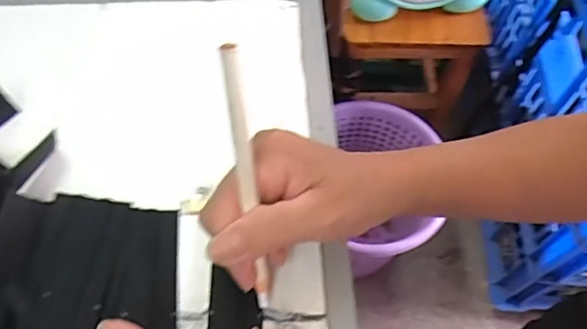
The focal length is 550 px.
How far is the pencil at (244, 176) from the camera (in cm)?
27.4
